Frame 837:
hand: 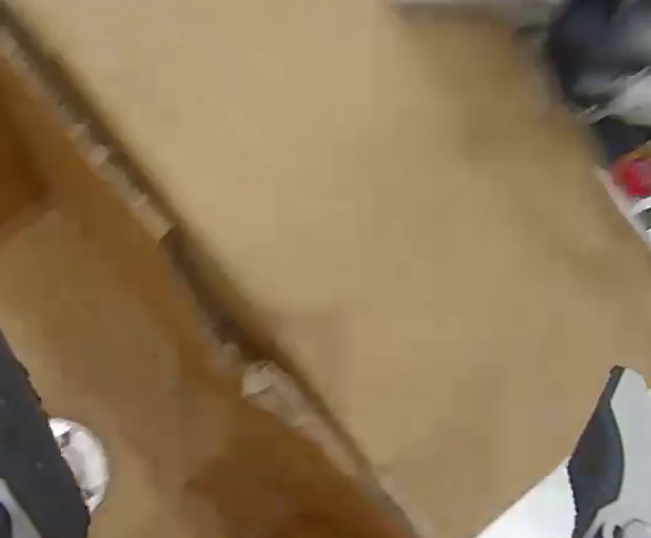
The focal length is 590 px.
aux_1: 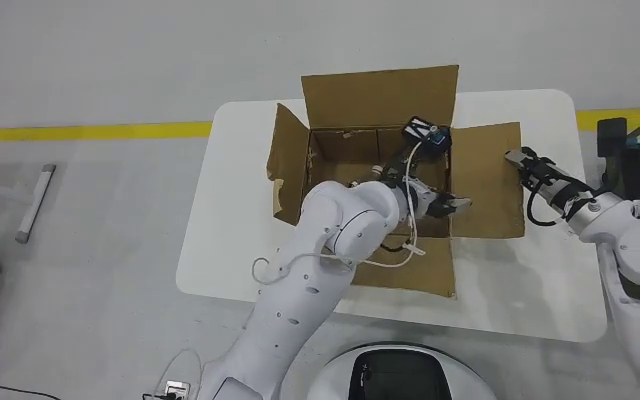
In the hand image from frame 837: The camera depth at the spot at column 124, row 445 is 11.8 inches.
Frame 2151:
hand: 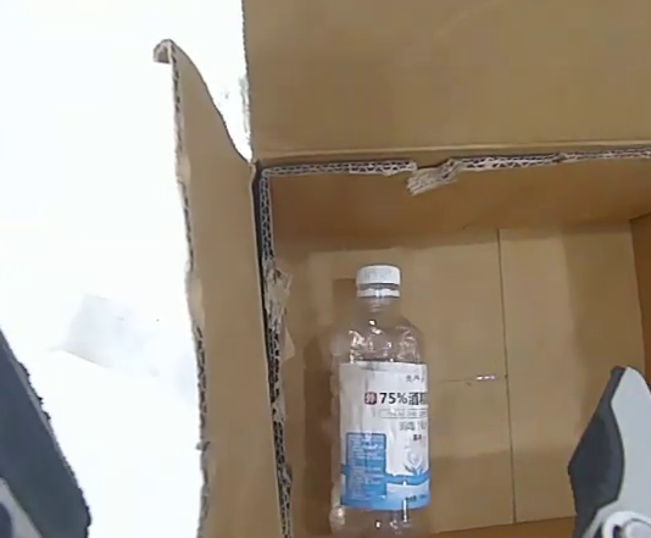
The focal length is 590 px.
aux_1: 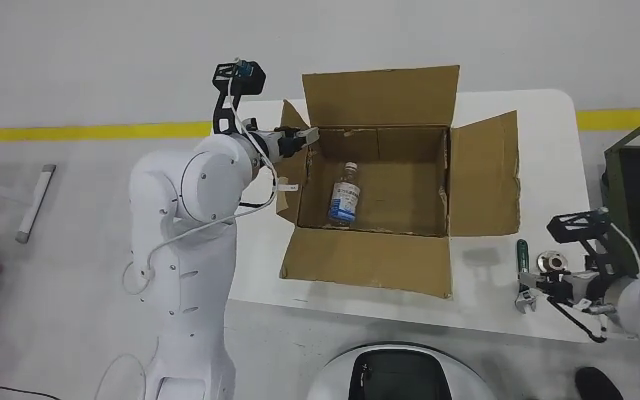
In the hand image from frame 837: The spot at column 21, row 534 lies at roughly 3.1 inches from the camera.
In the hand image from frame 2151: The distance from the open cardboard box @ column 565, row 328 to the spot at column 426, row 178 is 8.4 inches.
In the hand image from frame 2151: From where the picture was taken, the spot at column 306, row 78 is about 9.7 inches away.
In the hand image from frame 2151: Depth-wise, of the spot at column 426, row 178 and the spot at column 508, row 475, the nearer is the spot at column 426, row 178.
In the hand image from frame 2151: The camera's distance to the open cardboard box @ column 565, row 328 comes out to 17.6 inches.
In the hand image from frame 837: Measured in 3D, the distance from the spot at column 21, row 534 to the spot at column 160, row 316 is 8.7 inches.
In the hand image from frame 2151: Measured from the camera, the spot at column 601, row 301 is 17.8 inches away.
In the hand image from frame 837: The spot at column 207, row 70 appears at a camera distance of 7.3 inches.
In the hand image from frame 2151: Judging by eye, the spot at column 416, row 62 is 9.7 inches from the camera.
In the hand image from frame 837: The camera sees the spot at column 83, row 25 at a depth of 7.1 inches.
